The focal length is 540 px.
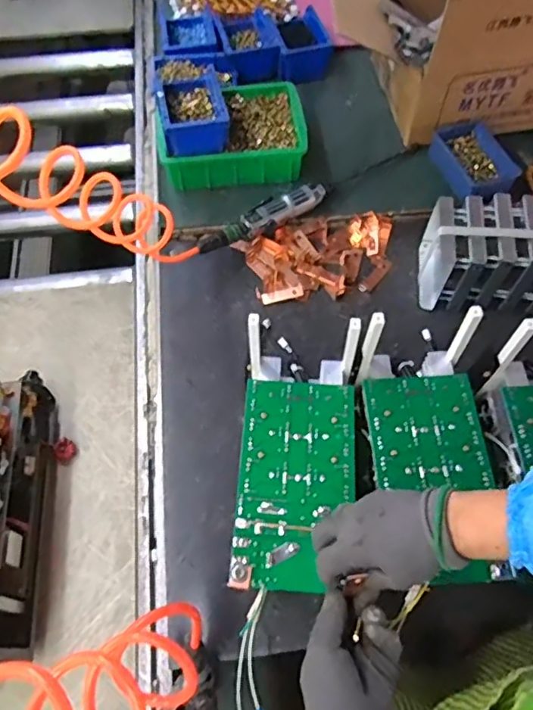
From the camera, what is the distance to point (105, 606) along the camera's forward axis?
0.658 meters

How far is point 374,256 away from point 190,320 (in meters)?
0.317

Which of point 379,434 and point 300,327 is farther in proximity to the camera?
point 300,327

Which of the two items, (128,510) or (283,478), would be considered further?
(128,510)

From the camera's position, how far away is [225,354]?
800 millimetres

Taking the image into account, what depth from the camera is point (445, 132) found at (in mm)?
954

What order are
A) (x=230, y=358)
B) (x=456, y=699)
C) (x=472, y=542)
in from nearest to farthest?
(x=472, y=542)
(x=456, y=699)
(x=230, y=358)

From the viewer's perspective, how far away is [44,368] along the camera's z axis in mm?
806

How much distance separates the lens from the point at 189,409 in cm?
77.1

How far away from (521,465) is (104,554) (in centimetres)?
51.0

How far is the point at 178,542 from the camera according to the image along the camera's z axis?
0.679 meters

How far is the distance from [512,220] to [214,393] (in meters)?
0.496

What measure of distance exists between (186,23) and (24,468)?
946mm

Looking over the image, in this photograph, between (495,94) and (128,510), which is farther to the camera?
(495,94)

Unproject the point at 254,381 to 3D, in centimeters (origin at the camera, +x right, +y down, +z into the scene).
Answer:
(-1.4, 3.2, 63.2)

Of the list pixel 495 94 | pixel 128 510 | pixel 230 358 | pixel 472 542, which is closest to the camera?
pixel 472 542

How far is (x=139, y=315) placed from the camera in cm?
84.9

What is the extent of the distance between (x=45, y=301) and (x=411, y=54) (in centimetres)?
69.7

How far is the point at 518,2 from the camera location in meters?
0.761

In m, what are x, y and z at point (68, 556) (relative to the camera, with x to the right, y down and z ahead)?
(-0.250, 0.255, 0.681)

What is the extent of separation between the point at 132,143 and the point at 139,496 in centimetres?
70.1

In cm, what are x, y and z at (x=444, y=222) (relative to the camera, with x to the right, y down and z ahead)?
(25.5, -19.0, 77.2)

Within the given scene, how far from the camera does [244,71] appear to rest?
3.407 ft
